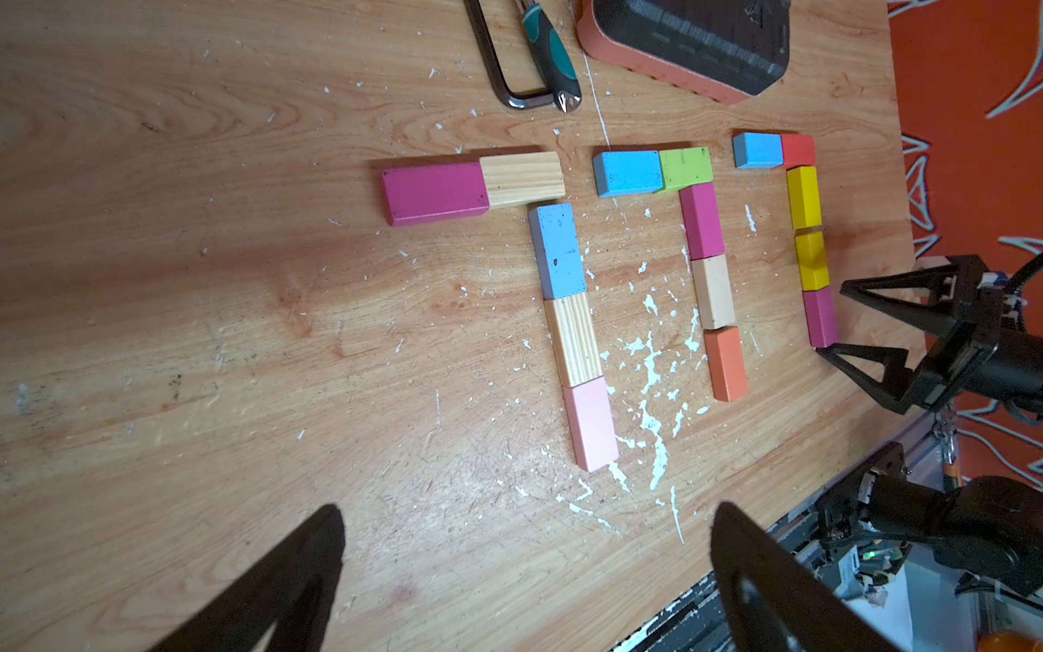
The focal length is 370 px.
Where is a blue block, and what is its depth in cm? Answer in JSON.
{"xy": [552, 225], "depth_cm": 25.2}
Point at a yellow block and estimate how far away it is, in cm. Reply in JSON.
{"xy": [802, 177], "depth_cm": 39.0}
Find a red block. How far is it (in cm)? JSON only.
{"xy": [798, 145], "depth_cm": 39.6}
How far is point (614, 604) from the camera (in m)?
0.286
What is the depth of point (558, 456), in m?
0.267
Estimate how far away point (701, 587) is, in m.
0.329
